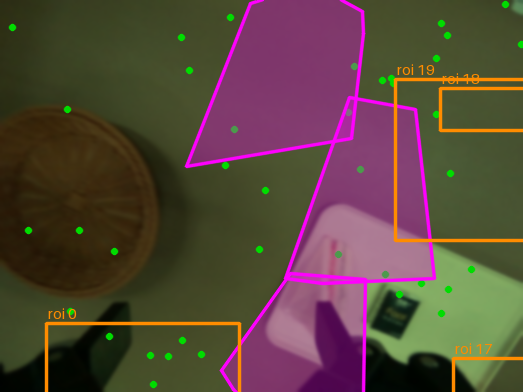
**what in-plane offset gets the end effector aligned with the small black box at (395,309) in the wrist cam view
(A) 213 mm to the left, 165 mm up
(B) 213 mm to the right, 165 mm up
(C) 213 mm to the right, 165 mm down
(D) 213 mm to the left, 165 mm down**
(C)

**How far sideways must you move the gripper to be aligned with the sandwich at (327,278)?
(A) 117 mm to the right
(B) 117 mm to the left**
(A)

